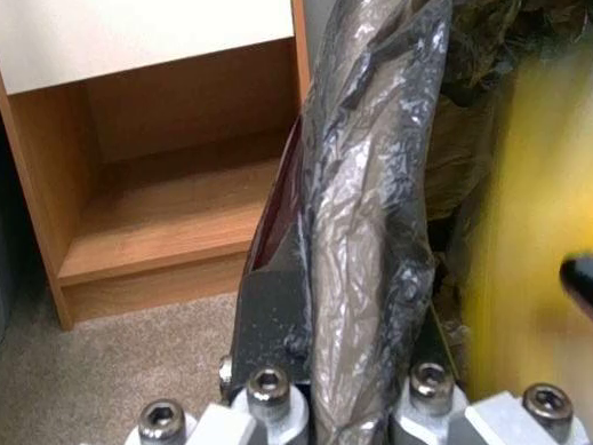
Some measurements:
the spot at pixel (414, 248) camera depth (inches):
4.3
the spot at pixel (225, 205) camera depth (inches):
33.1
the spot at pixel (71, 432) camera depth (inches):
25.1
